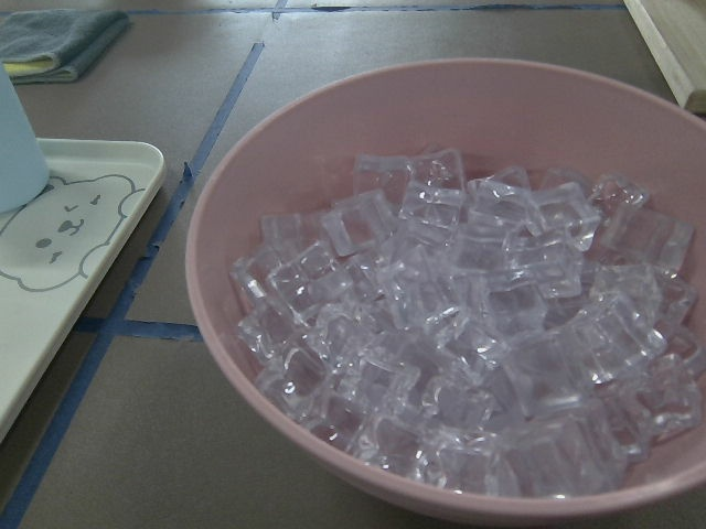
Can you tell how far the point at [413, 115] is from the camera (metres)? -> 0.252 metres
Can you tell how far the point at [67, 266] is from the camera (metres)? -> 0.301 metres
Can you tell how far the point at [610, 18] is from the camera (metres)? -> 0.467 metres
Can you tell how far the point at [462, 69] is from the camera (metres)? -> 0.242 metres
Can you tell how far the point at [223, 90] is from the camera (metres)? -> 0.428 metres
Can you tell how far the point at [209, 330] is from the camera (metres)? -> 0.148 metres
